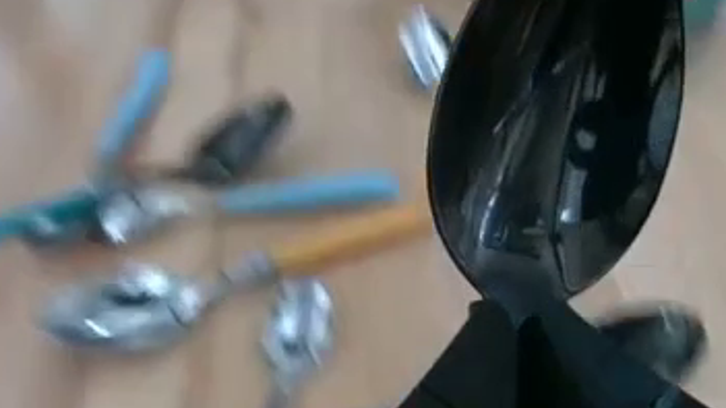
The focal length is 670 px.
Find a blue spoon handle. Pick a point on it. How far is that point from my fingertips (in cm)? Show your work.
Where the fingertips would meet: pixel (519, 326), depth ≈ 10.9 cm
Blue spoon handle: pixel (346, 189), depth ≈ 34.1 cm
Forward = object depth - fingertip depth = 34.1 - 10.9 = 23.2 cm
Right of the fingertips ≈ -6.5 cm
Down from the fingertips ≈ -3.0 cm
Distance = √(forward² + right² + down²) = √(23.2² + (-6.5)² + (-3.0)²) = 24.3 cm
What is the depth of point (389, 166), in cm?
36.4
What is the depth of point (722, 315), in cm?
31.0
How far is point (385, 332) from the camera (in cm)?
29.5
